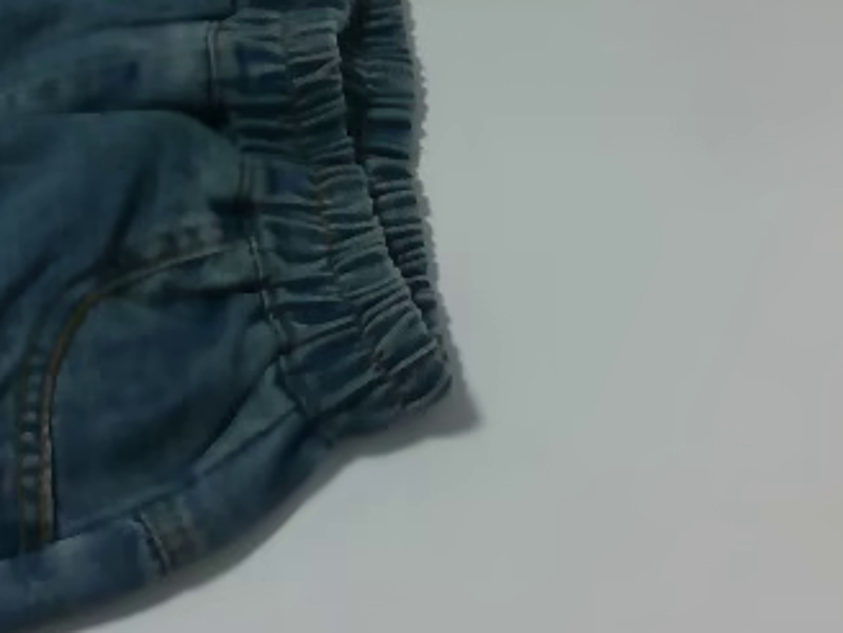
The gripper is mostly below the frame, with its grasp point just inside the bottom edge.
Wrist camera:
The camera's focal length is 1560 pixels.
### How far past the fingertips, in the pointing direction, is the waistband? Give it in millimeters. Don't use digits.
three hundred thirty-five millimetres

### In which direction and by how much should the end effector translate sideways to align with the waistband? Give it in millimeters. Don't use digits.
twenty-six millimetres to the right

